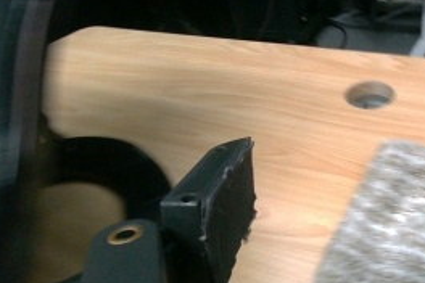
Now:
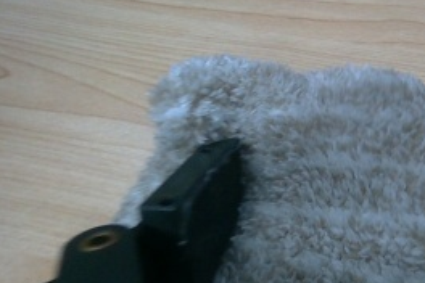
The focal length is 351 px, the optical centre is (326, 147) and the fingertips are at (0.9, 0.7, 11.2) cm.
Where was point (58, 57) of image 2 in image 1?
[308, 147]
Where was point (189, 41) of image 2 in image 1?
[367, 144]
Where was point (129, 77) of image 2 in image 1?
[342, 158]
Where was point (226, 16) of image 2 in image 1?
[382, 134]
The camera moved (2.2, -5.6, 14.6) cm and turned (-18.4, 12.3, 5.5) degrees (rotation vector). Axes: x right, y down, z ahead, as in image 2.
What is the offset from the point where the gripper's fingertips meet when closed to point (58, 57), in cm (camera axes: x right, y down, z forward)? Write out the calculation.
Same point in image 1: (308, 147)
Lens distortion: small
Without the rotation = (308, 147) rotated by (18.4, -12.3, -5.5) degrees = (221, 34)
Parallax in x = 221 − 58 = 163 px
Pixels from centre = 221 − 326 = -105 px
Depth = (focal length × move right − pixels from centre × move ahead) ÷ parallax = (351 × 2.2 − (-105) × 14.6) ÷ 163 = (772.2 − (-1533)) ÷ 163 = 2305.2 ÷ 163 = 14.1 cm
Right of the camera ≈ -10.9 cm
Down from the camera ≈ -3.7 cm
From the fingertips = (right, down, depth) − fingertips = (-10.9, -3.7, 14.1) − (0.9, 0.7, 11.2) = (-11.8, -4.4, 2.9) cm
Is that point where the fingertips would close? no
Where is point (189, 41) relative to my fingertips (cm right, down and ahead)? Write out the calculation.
Same point in image 1: (367, 144)
Lens distortion: small
Without the rotation = (367, 144) rotated by (18.4, -12.3, -5.5) degrees = (285, 26)
Parallax in x = 285 − 189 = 96 px
Pixels from centre = 285 − 326 = -41 px
Depth = (focal length × move right − pixels from centre × move ahead) ÷ parallax = (351 × 2.2 − (-41) × 14.6) ÷ 96 = (772.2 − (-598.6)) ÷ 96 = 1370.8 ÷ 96 = 14.3 cm
Right of the camera = (x − centre x) × depth ÷ focal length = (189 − 326) × 14.3 ÷ 351 = -5.6 cm
Down from the camera = (y − centre y) × depth ÷ focal length = (41 − 147) × 14.3 ÷ 351 = -4.3 cm
From the fingertips = (right, down, depth) − fingertips = (-5.6, -4.3, 14.3) − (0.9, 0.7, 11.2) = (-6.5, -5.0, 3.1) cm
Is that point where the fingertips would close? no
